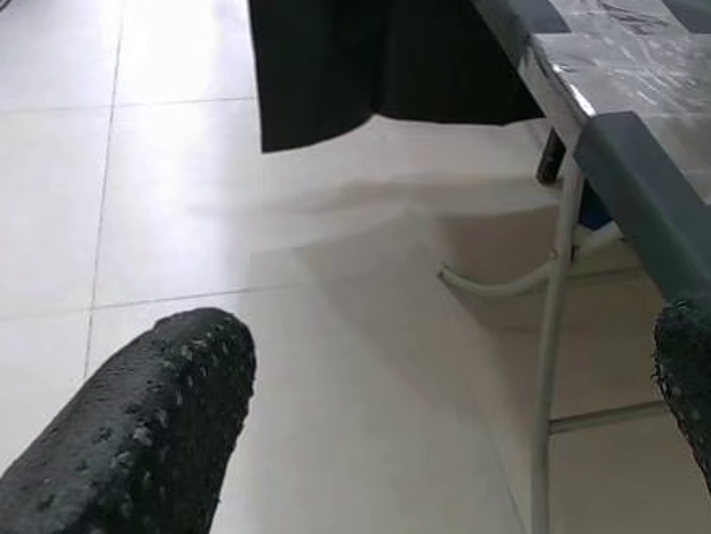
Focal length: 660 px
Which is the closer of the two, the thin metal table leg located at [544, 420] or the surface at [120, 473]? The surface at [120, 473].
